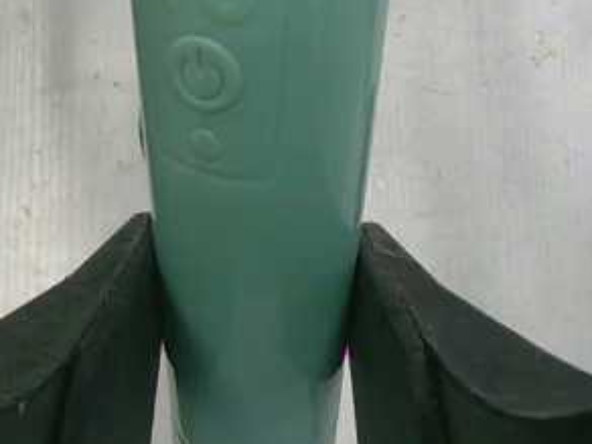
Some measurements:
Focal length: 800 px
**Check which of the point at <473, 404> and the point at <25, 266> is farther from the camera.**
the point at <25, 266>

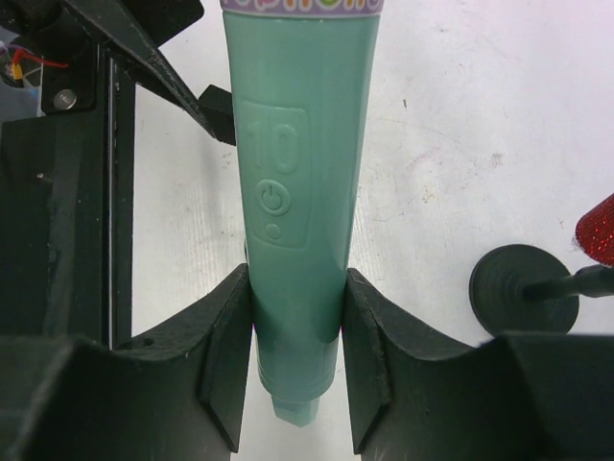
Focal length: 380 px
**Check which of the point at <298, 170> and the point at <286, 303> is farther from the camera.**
the point at <286, 303>

